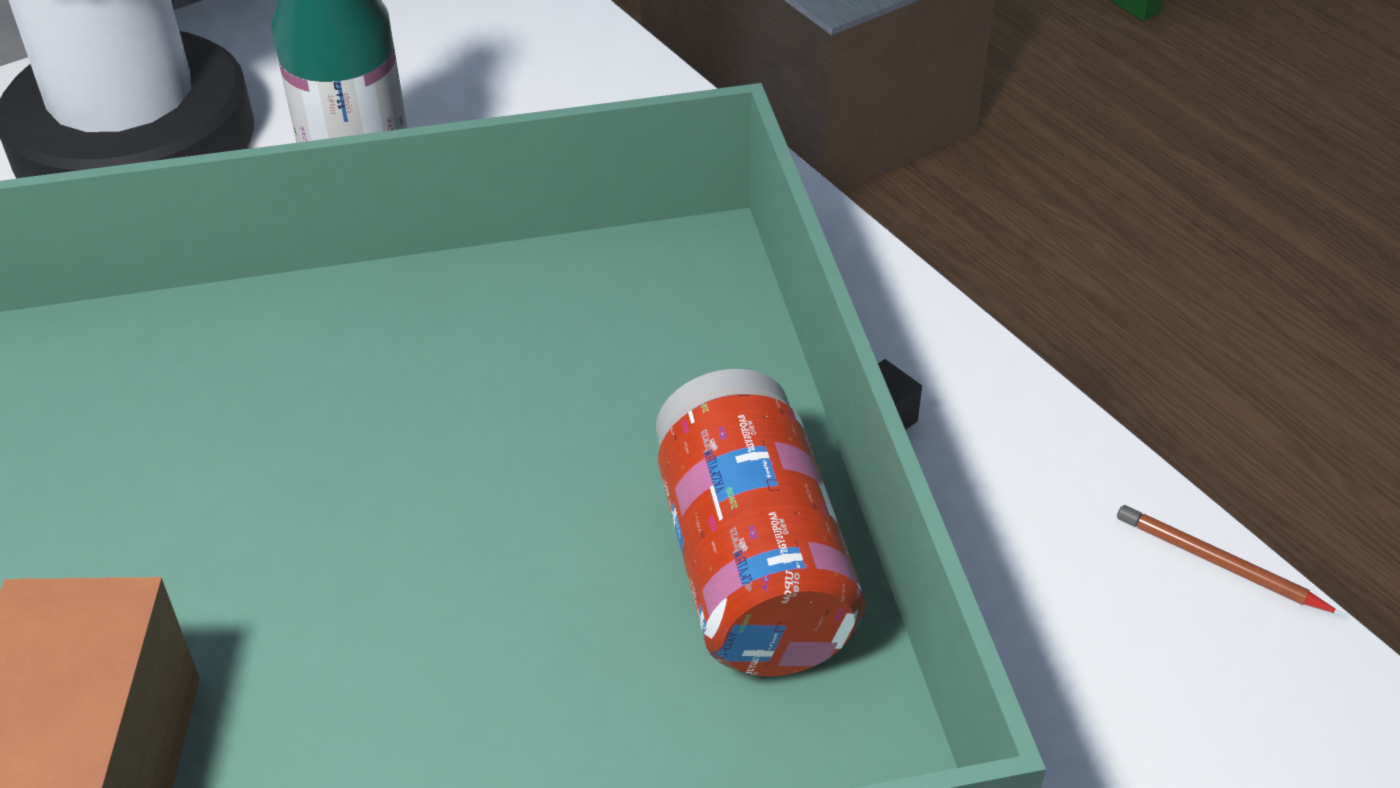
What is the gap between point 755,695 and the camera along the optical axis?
0.65 m

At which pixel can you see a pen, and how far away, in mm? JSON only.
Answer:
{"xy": [1223, 559], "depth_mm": 688}

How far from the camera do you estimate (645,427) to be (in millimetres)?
750

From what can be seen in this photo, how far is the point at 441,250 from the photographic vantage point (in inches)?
33.03

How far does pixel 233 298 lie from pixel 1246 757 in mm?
510

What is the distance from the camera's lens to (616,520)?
710mm

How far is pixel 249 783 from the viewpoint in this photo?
0.62 meters

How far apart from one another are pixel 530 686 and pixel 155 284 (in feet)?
1.02

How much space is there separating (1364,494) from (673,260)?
0.98 metres

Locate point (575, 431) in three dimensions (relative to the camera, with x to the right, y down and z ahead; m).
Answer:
(-0.056, 0.017, 0.748)

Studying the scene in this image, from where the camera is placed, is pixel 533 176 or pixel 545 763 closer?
pixel 545 763

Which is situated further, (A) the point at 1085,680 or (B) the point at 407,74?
(B) the point at 407,74

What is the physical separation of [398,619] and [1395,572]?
1108mm

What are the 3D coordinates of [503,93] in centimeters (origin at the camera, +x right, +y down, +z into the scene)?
(-11.2, -17.1, 94.2)

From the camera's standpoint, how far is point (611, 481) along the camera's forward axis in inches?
28.60

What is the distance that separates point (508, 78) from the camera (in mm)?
952

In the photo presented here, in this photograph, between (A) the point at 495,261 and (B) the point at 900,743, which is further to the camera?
(A) the point at 495,261

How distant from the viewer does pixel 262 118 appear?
3.040 feet
